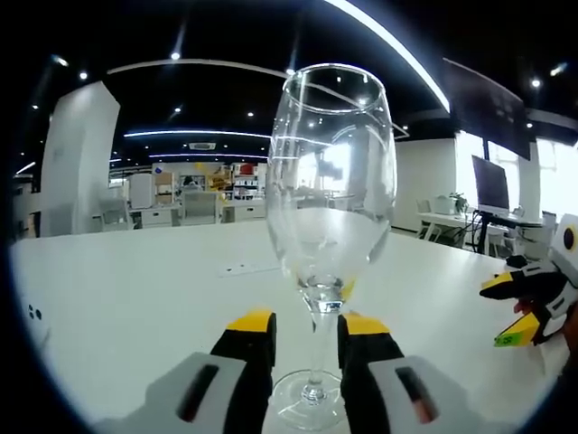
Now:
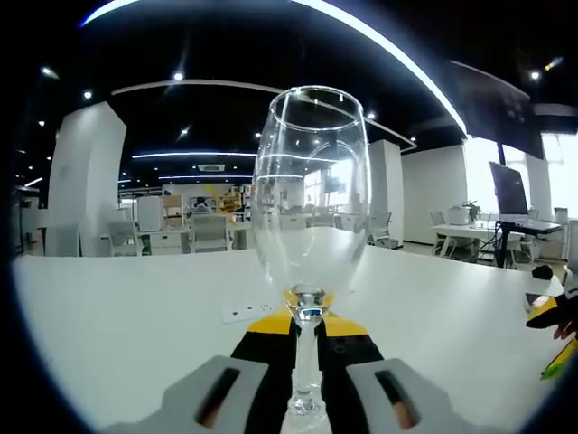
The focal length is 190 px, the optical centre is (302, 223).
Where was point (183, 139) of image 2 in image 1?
[176, 118]
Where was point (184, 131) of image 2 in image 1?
[177, 110]
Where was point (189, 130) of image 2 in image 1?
[182, 109]
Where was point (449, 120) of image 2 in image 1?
[443, 113]
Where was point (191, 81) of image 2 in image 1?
[187, 61]
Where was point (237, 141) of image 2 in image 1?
[229, 120]
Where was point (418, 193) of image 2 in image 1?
[407, 181]
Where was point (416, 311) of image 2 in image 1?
[388, 276]
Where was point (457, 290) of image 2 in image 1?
[429, 265]
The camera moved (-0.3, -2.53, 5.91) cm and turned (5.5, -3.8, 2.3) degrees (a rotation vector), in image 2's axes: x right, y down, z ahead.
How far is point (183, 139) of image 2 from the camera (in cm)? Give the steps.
In image 1: (176, 118)
Lens distortion: too large to triangulate
Depth ≈ 350.6 cm
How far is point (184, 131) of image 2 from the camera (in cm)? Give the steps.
In image 1: (177, 110)
Lens distortion: too large to triangulate
Depth ≈ 320.5 cm
